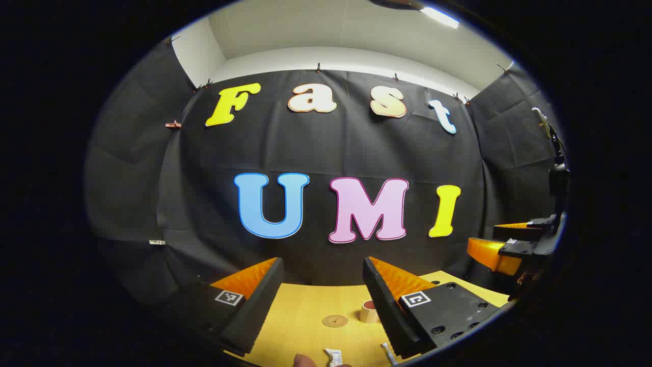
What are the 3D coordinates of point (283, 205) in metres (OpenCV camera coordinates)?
(-0.173, 0.090, 0.648)

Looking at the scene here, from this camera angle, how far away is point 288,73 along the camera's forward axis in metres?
0.703

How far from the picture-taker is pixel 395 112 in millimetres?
691

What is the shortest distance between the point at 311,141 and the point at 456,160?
779mm

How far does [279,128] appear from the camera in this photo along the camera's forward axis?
673mm

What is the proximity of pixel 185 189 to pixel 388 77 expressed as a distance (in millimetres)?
1364

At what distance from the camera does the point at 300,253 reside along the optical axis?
2.132ft

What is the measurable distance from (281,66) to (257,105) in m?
0.446

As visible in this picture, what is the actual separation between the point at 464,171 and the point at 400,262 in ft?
2.183

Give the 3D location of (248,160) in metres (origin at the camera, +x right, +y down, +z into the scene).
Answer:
(-0.341, -0.132, 0.659)

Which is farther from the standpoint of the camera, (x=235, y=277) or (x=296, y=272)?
(x=296, y=272)

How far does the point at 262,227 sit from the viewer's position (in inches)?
24.56

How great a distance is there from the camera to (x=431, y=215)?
655 mm

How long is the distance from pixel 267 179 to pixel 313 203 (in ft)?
0.742

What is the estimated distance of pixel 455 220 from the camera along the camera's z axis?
0.653 metres

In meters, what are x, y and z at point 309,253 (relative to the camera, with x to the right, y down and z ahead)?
(-0.070, 0.328, 0.650)

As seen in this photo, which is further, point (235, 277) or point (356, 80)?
point (356, 80)

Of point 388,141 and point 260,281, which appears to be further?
point 388,141

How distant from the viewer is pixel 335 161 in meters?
0.670

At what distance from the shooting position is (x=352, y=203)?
0.655 meters

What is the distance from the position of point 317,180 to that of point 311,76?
66.0 centimetres
